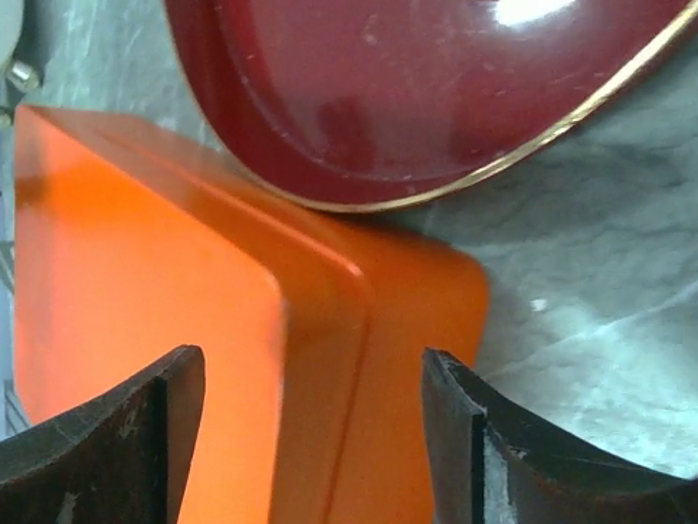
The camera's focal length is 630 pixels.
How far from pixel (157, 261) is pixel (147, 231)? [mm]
14
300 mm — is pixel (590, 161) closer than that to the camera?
Yes
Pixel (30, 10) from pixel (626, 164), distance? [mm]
595
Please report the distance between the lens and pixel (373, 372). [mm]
163
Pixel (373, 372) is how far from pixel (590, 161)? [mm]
79
